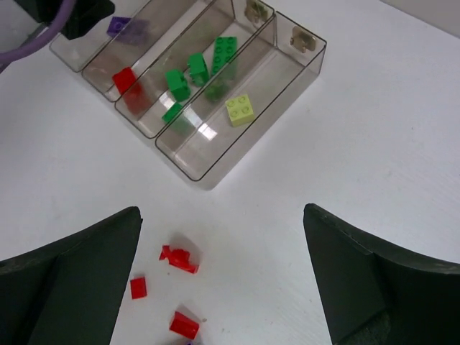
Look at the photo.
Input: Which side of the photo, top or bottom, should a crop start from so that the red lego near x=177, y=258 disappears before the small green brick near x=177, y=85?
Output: bottom
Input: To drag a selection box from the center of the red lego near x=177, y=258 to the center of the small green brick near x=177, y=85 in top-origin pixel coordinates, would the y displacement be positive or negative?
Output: negative
